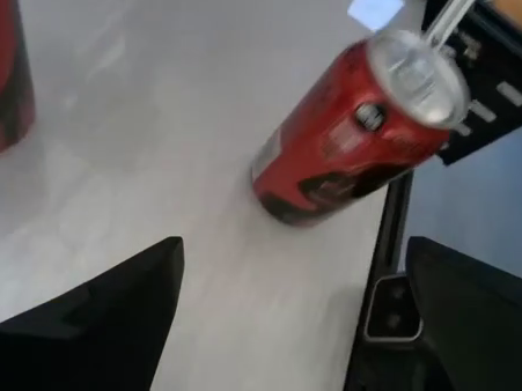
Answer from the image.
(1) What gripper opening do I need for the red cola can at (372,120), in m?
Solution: roughly 0.061 m
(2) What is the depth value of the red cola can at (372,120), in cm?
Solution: I'd say 15.7 cm.
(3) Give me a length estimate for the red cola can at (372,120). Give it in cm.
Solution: Around 12.2 cm long.
